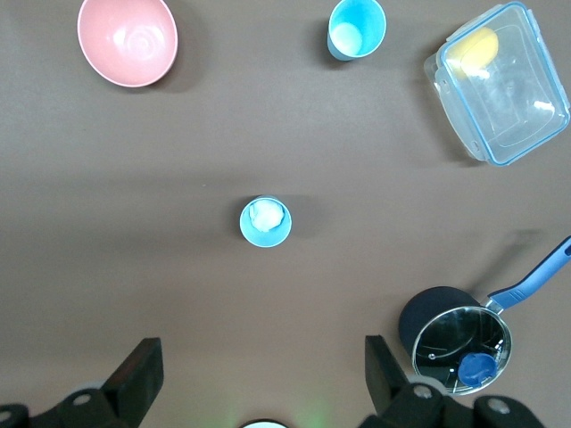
Query: If the jaws kept going straight ahead, would they pass within 1cm of the small white scrap at (266, 213)?
Result: no
Query: Measured only along the gripper's pointing direction, how far away from the fingertips is the small white scrap at (266, 213)?
Result: 43.0cm
